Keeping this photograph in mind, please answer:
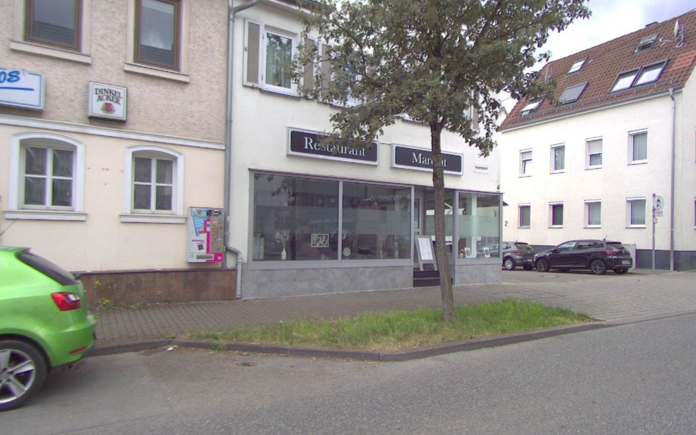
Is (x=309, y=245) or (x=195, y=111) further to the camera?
(x=309, y=245)

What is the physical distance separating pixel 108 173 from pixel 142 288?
6.85ft

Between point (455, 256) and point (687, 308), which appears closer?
point (687, 308)

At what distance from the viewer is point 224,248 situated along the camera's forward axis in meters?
8.84

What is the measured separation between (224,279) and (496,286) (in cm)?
704

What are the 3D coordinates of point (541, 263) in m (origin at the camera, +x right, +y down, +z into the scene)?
(8.92, 2.05, 20.15)

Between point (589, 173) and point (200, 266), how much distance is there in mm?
20598

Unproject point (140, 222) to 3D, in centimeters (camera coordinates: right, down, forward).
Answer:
(-387, 8, 800)

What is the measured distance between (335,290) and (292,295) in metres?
1.06

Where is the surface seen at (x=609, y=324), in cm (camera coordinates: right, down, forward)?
(450, 178, 753)

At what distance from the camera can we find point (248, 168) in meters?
9.06

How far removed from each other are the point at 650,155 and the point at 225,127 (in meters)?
19.6

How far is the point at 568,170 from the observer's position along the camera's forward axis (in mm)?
23080

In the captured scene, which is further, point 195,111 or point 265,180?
point 265,180

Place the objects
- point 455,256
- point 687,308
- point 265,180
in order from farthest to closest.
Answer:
point 265,180, point 455,256, point 687,308

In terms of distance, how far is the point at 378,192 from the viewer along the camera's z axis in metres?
16.7

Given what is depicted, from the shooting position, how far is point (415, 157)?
37.6ft

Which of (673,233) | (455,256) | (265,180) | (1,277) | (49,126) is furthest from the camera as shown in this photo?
(673,233)

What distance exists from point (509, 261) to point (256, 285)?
630 inches

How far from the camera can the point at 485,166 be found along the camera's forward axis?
13072 millimetres

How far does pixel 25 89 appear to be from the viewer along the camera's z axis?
700 cm

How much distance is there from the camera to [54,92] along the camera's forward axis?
289 inches

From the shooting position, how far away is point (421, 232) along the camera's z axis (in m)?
12.5
